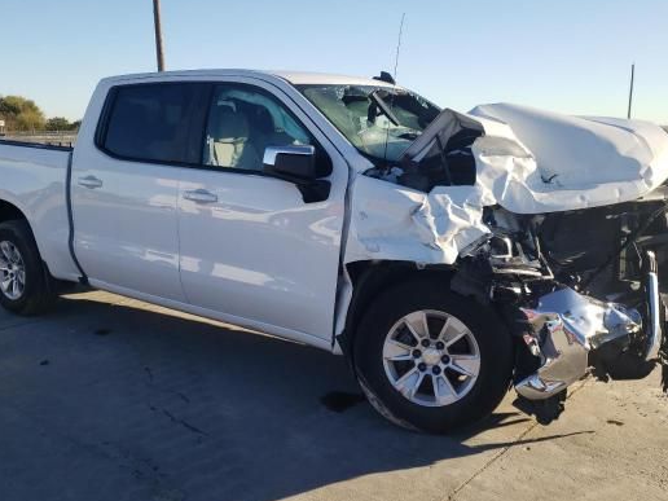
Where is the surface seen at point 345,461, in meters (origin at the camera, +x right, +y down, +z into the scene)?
(0.06, 1.06, 3.46)

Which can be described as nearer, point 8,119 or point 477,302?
point 477,302

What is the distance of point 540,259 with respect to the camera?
3525 millimetres

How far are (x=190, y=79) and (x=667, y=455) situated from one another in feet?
12.0

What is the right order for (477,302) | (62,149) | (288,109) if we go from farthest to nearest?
(62,149) → (288,109) → (477,302)

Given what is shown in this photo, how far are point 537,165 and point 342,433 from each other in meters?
1.83

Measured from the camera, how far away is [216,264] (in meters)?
4.32

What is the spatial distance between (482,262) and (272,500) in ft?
4.86

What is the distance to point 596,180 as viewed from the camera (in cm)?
366

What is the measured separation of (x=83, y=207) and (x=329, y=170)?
7.42 ft

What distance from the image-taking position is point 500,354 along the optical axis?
3408mm

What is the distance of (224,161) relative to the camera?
14.3ft

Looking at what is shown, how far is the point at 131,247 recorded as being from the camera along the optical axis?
4.83 m

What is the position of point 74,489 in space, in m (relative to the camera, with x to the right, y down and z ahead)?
(-1.20, 1.11, 3.20)

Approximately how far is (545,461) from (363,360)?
3.49 feet

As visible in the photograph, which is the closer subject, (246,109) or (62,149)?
(246,109)

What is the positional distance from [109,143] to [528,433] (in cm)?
353

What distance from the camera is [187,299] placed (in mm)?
4636

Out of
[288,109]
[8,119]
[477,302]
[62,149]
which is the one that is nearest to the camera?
[477,302]

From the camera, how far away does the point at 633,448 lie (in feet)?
11.7

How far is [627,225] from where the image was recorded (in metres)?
3.80

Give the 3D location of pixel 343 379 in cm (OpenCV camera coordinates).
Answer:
(6, 85, 453)
